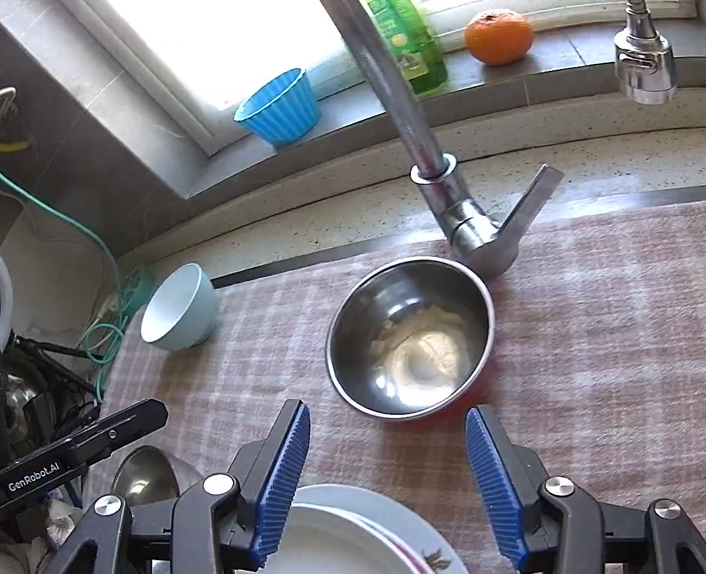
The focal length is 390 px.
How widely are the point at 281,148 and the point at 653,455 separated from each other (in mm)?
513

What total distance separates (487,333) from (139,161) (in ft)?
1.864

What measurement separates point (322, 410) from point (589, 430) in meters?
0.203

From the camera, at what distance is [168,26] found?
0.458 m

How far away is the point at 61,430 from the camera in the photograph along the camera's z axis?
0.542 meters

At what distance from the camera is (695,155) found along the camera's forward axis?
0.260 m

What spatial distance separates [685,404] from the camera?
16.3 cm

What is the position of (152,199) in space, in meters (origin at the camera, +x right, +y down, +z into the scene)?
(-0.353, -0.157, 0.603)

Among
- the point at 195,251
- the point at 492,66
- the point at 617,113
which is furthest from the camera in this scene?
the point at 195,251

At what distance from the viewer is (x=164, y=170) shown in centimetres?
56.2

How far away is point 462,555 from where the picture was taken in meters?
0.193

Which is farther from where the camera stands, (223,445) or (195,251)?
(195,251)

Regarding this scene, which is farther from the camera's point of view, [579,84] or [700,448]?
[579,84]

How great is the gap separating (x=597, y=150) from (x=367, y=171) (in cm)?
27.2

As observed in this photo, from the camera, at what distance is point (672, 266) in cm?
21.0

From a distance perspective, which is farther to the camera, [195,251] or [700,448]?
[195,251]

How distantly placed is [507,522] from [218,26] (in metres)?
0.649

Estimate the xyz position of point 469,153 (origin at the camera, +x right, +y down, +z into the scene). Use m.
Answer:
(0.130, -0.154, 0.410)

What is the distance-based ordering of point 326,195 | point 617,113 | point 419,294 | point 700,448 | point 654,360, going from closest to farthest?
point 700,448 < point 654,360 < point 419,294 < point 617,113 < point 326,195

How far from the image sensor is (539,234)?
28.5 centimetres

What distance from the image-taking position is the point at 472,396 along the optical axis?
24.7 centimetres

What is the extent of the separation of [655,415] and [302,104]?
1.577 ft

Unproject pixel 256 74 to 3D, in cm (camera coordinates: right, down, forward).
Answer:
(-16.0, -34.2, 54.3)
